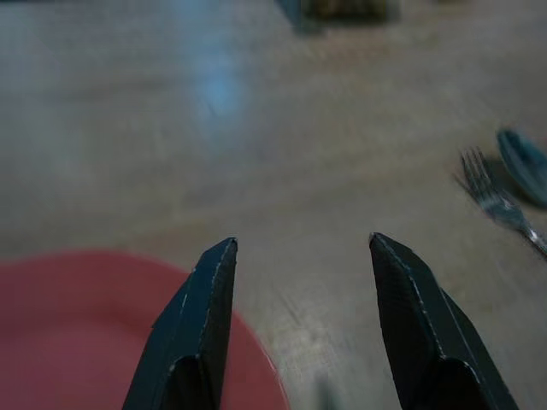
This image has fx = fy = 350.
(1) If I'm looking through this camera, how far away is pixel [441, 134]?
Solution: Around 279 millimetres.
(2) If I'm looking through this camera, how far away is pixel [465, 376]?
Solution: Around 63 millimetres.
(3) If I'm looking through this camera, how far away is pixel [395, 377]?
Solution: Around 84 millimetres.
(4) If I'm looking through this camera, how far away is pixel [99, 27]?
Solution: Around 407 millimetres.
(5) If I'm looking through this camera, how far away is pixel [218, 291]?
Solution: Around 82 millimetres.
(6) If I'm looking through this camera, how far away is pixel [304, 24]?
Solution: Around 420 millimetres.
